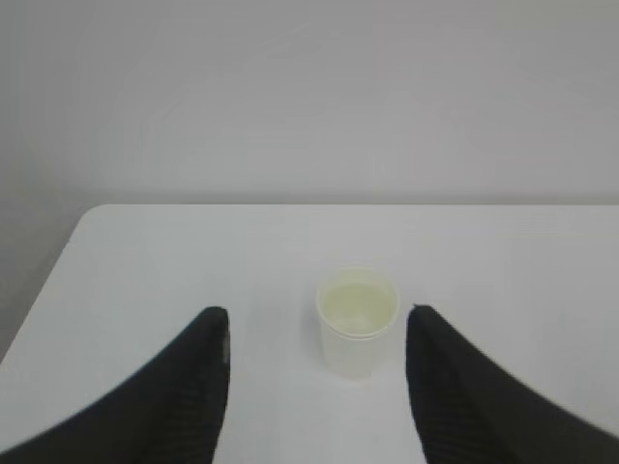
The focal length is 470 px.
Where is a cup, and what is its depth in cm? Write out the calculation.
Location: (358, 302)
Edge pixels: (357, 268), (357, 377)
Apparent size = 377 - 268 = 109 px
Physical size ≈ 10.0 cm
Depth = focal length · physical size / apparent size = 470 · 10.0 / 109 = 43.1 cm
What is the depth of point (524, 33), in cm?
49.1
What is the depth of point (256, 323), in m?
0.495
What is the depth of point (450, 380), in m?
0.087
